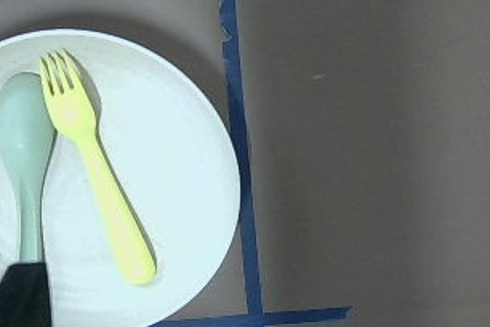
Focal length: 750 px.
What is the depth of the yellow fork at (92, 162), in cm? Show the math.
Actual span ~ 15.7 cm
Opposite edges: (49, 55), (143, 285)
Span in pixels = sqrt((143 - 49)**2 + (285 - 55)**2) = 248 px
Distance = focal length * actual span / span in pixels = 750 * 15.7 / 248 = 47.5 cm
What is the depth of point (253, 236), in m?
0.48
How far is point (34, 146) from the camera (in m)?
0.45
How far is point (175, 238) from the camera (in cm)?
47.9
